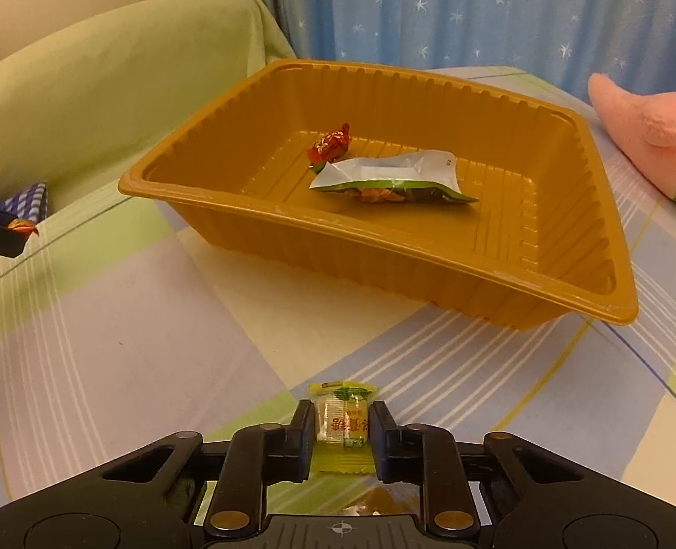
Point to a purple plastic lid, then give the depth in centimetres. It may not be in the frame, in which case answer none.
none
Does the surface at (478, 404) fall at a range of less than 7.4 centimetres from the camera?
Nope
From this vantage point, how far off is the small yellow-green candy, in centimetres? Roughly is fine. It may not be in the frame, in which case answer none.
13 centimetres
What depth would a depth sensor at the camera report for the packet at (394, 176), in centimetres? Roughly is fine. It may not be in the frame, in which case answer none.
24 centimetres
